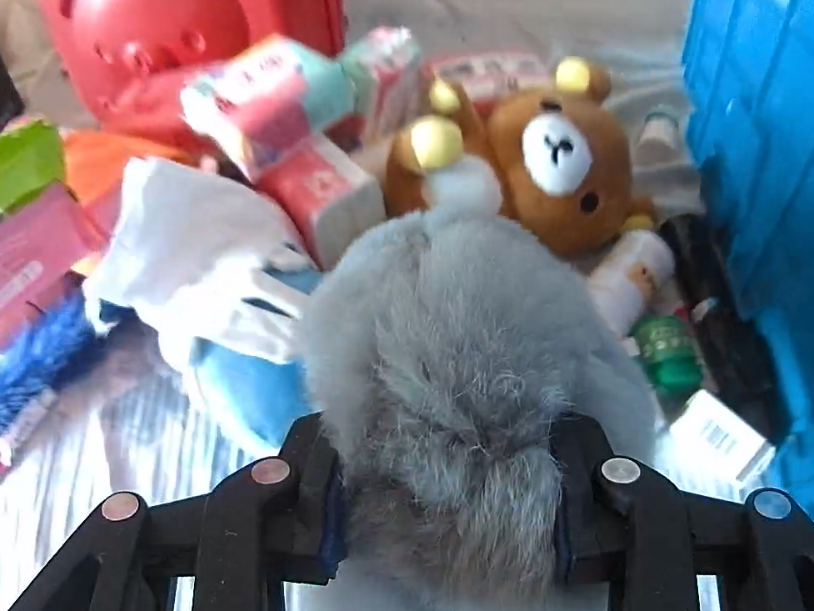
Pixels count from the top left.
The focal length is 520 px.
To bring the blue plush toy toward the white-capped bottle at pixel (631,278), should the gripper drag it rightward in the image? yes
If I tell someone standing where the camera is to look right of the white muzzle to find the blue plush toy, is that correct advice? no
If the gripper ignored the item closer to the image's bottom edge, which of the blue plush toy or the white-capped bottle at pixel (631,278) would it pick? the white-capped bottle
